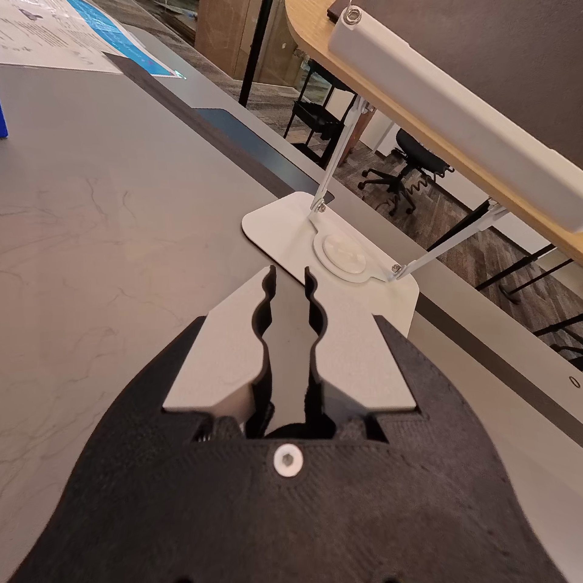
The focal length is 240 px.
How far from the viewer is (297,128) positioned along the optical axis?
105.40 inches

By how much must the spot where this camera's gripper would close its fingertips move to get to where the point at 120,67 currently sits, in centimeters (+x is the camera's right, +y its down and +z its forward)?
(-25.1, -31.2, 20.5)

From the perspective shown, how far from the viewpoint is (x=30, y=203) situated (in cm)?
18.3

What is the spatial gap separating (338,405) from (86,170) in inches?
11.41

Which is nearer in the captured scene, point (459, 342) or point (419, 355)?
point (419, 355)

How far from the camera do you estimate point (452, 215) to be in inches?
131.32

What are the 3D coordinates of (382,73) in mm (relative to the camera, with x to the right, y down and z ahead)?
(61, -146, 164)

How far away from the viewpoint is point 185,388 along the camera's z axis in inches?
2.65

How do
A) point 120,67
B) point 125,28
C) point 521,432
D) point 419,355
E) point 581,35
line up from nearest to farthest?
1. point 419,355
2. point 581,35
3. point 521,432
4. point 120,67
5. point 125,28

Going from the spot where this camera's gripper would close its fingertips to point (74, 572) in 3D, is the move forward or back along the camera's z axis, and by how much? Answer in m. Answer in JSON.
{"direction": "back", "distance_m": 0.116}

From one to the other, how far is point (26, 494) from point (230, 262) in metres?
0.181

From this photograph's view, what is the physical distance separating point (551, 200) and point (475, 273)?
112.46 inches

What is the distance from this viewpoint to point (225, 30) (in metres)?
2.439

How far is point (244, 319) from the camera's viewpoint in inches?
3.61

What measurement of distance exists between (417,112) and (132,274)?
0.234 m

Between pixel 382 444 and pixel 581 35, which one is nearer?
pixel 382 444

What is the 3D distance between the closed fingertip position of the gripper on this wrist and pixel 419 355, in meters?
0.092

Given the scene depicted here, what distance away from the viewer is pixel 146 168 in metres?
0.259

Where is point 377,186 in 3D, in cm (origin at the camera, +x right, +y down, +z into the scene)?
(93.3, -113.7, 265.9)

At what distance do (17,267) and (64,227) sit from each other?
0.043 m

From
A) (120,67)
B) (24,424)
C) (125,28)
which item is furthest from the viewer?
(125,28)

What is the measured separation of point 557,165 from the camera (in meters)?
0.143

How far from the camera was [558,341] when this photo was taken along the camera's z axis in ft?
7.559

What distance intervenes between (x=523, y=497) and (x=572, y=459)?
0.129 metres

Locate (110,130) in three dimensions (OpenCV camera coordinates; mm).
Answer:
(-200, -177, 270)

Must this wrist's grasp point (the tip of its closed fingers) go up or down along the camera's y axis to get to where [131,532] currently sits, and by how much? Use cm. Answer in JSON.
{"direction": "down", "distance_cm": 5.5}

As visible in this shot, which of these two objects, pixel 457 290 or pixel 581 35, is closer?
pixel 581 35
